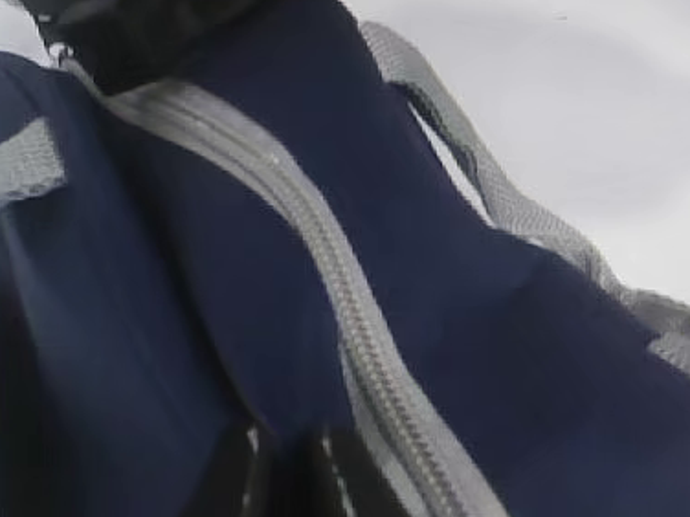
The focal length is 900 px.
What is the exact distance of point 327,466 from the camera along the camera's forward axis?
0.10 m

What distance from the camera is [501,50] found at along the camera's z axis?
21.52 inches

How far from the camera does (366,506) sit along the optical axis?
0.312 ft

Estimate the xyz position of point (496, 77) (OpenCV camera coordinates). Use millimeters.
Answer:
(88, -106, 538)

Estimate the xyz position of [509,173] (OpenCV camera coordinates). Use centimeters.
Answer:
(9.1, -4.7, 51.1)

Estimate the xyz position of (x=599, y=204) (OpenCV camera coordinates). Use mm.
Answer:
(136, -29, 502)

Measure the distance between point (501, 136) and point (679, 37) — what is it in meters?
0.13

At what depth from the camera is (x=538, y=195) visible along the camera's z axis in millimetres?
505

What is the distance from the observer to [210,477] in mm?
100

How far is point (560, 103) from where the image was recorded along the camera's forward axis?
1.738 ft

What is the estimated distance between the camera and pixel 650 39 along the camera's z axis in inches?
21.63

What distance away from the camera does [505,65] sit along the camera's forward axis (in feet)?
1.78

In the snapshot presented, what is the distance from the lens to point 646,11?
21.97 inches
